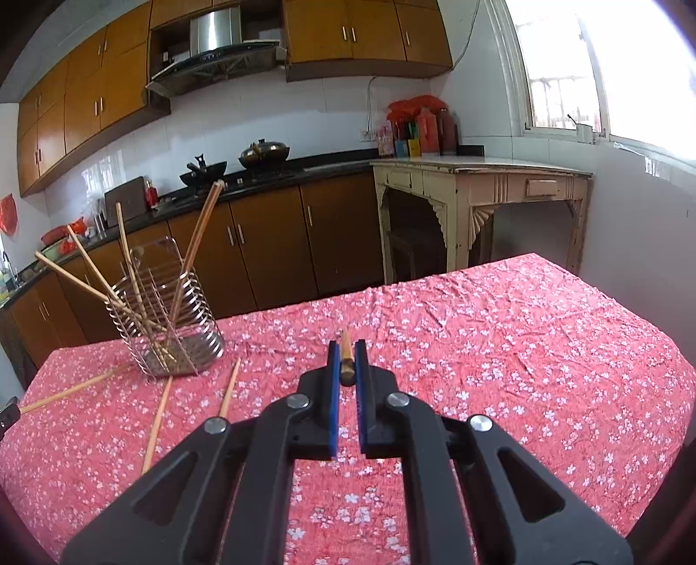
How much deeper does the point at 242,148 sit in the image than the holder seen at 170,322?
127.1cm

From this vantage point, how far off is the cream side table seen at 479,209?
65.7cm

Which one's further back, the point at 414,264 or the point at 511,321?
the point at 414,264

Looking at this photo, is the point at 297,339 or the point at 319,407 farther from where the picture was taken?
the point at 297,339

depth of the point at 437,335
31.8cm

What's the depth to the point at 320,394?
8.5cm

How far do you reckon the point at 242,148 is from the holder seen at 170,322?
166.5cm

